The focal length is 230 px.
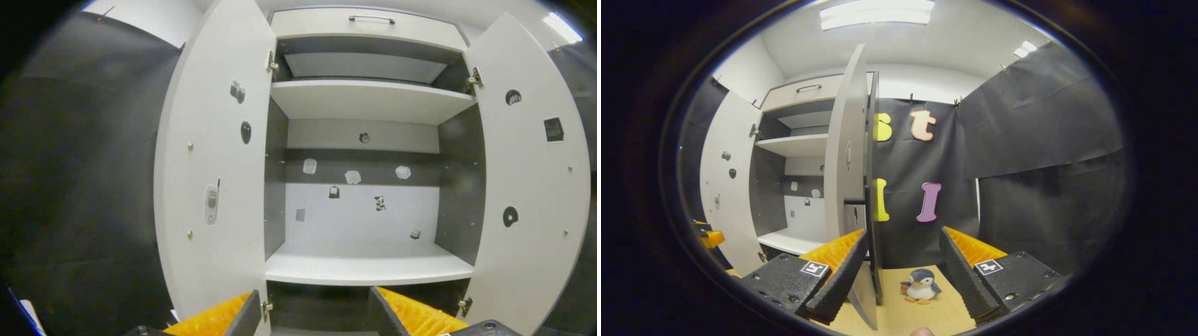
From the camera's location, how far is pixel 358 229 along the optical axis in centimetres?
59.8

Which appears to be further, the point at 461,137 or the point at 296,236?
the point at 296,236

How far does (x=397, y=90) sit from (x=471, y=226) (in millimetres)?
375

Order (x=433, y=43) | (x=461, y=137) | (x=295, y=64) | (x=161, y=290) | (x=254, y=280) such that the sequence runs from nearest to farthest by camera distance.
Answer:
1. (x=254, y=280)
2. (x=433, y=43)
3. (x=461, y=137)
4. (x=295, y=64)
5. (x=161, y=290)

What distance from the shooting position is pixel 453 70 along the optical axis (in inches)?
16.73

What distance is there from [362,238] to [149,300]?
3.011 feet

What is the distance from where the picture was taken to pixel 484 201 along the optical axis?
322 mm

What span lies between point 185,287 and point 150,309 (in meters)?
0.865

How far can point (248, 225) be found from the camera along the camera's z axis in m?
0.323

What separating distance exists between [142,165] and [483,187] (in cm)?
110.1

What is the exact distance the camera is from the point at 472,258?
0.323 m

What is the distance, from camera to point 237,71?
277 mm

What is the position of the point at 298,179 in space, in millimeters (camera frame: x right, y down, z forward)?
(0, 36, 634)

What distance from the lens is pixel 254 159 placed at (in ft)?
1.157

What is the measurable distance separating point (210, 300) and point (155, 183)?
0.159 metres

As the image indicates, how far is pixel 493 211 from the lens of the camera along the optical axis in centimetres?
28.1

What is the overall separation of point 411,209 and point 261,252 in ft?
1.496

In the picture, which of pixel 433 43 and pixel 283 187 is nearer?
pixel 433 43

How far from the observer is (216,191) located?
0.242 meters

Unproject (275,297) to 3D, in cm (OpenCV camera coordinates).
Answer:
(-6.4, 34.9, 44.3)

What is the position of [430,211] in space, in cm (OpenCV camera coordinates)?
(40.0, 13.9, 56.9)

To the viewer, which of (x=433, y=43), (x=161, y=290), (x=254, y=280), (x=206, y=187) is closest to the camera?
(x=206, y=187)

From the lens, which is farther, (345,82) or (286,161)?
(286,161)
